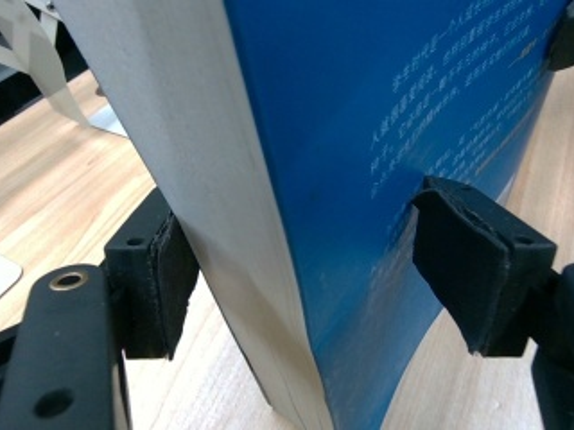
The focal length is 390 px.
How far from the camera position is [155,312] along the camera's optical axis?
0.08 m

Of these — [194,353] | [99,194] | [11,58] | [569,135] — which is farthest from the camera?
[11,58]

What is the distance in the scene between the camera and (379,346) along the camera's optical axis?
0.419 feet

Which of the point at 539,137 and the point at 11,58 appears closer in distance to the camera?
the point at 539,137

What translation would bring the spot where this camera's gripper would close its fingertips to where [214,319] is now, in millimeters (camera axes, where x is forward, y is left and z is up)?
(103, 49, -56)

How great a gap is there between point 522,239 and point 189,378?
0.17 m

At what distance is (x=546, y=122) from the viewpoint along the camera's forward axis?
0.927 feet

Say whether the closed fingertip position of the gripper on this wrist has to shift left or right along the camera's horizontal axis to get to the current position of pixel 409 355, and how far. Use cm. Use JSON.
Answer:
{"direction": "right", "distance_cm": 4.6}

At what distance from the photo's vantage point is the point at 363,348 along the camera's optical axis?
0.353ft

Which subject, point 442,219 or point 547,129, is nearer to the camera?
point 442,219

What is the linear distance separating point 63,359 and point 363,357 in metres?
0.09

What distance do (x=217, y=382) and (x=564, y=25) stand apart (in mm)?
197

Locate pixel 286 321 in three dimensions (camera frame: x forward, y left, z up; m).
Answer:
(0.080, 0.000, -0.022)

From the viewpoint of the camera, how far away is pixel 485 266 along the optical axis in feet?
0.25

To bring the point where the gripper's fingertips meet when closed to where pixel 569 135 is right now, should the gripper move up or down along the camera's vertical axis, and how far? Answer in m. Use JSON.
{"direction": "up", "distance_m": 0.057}

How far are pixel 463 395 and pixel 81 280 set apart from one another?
164 mm

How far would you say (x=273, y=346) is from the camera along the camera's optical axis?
3.83 inches

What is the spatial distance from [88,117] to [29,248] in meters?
0.18

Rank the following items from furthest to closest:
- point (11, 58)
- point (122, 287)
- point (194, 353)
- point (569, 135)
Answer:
1. point (11, 58)
2. point (569, 135)
3. point (194, 353)
4. point (122, 287)

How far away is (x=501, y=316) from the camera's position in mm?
75

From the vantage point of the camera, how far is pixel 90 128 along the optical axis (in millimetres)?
395

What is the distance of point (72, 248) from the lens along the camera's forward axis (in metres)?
0.27

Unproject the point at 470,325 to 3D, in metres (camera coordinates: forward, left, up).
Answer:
(0.081, -0.038, -0.023)

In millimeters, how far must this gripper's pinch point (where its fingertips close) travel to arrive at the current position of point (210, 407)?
122

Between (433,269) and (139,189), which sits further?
(139,189)

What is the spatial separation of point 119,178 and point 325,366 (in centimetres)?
28.8

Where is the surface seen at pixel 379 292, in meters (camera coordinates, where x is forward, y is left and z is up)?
(0.098, -0.023, -0.020)
